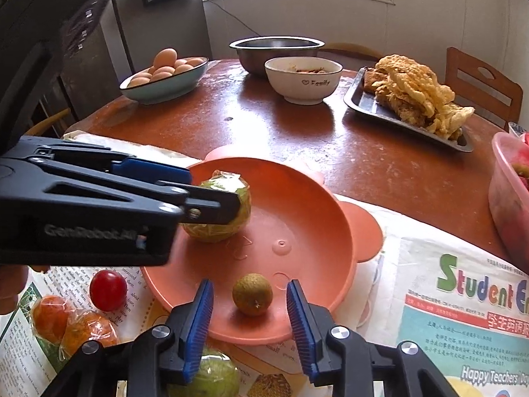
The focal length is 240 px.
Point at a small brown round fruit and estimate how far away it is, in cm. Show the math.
Position in the image: (253, 295)
Opposite edges: (239, 309), (267, 280)
Span in the image = √((267 - 239)² + (309 - 280)²) = 40 px
Physical span ≈ 2.3 cm
Distance from the camera = focal length × physical span / span in the image = 240 × 2.3 / 40 = 13.8 cm
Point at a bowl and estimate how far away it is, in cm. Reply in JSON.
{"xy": [253, 51], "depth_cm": 33.6}
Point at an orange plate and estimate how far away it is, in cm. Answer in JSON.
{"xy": [296, 233], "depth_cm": 17.0}
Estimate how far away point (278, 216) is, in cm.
18.1
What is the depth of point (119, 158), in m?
0.131
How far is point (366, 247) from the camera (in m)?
0.134
